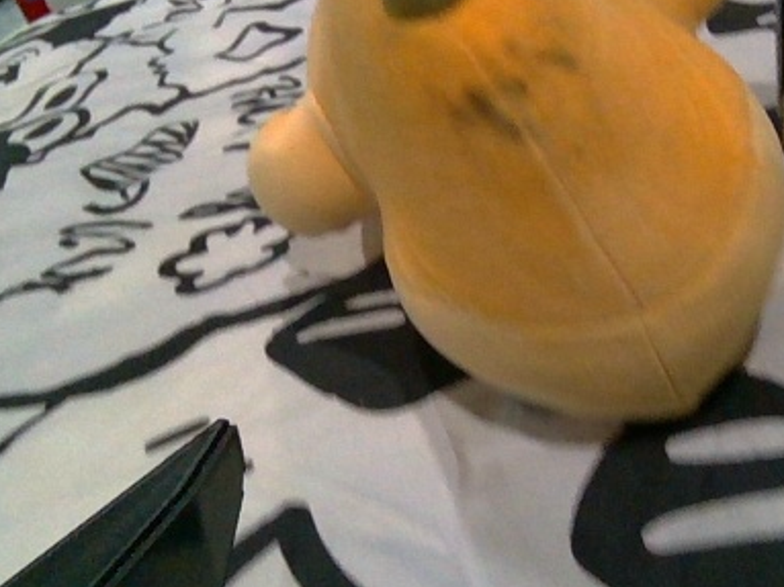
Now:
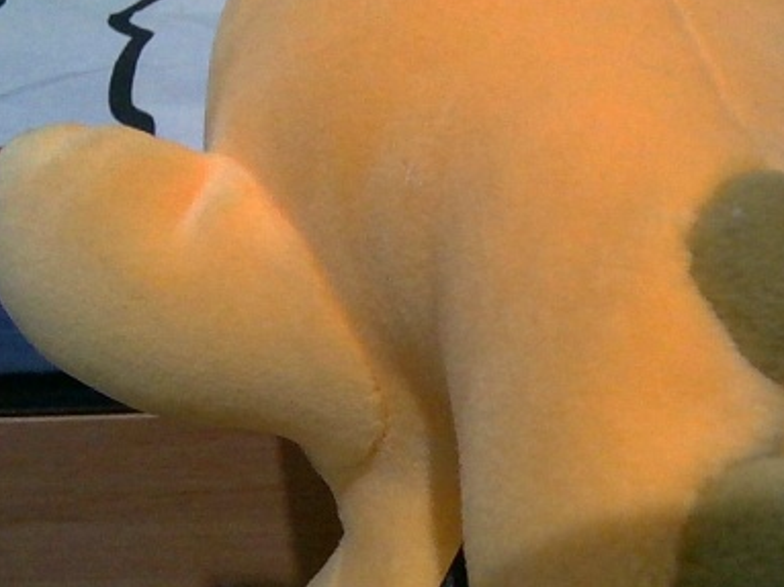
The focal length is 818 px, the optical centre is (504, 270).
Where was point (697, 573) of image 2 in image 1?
on the gripper
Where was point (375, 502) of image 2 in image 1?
moved
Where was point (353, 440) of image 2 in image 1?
moved
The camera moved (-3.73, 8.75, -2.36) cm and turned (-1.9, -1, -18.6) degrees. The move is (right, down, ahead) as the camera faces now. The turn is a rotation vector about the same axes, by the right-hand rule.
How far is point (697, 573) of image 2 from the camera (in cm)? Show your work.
Same point in image 1: it moves with the camera, so can't triangulate
Depth by eye: about 5.5 cm
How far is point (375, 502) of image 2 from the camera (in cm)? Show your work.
Same point in image 1: it moved, so can't triangulate
Depth by eye: about 10.8 cm
